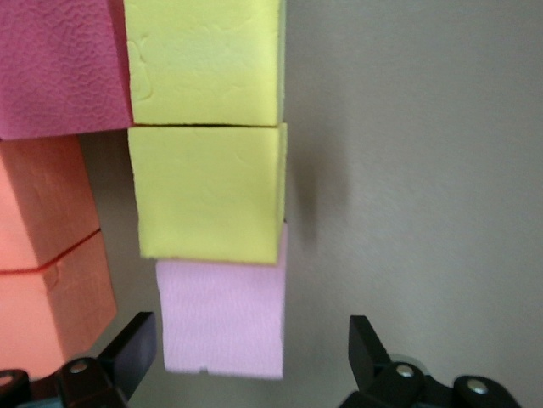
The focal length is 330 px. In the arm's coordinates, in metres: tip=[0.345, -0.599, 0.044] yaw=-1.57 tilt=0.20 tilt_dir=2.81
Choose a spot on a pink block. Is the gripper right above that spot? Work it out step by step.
Pink block: pixel (221, 316)
Spot straight below the gripper: (253, 330)
Offset right in the image ≈ -0.016 m
Offset up in the image ≈ 0.008 m
Image right, in the arm's axes = (cos(yaw), sin(yaw)) = (cos(-1.57), sin(-1.57)) = (0.001, -1.000)
Image up, in the arm's axes = (-sin(yaw), cos(yaw)) = (1.000, 0.001)
Move = offset right · image right + offset up · image up = -0.016 · (0.001, -1.000) + 0.008 · (1.000, 0.001) = (0.008, 0.016) m
New position = tip + move = (0.345, -0.599) + (0.008, 0.016) = (0.353, -0.583) m
Length of the move = √(0.008² + 0.016²) = 0.018 m
Lined up (within 0.02 m)? 0.018 < 0.02, so yes
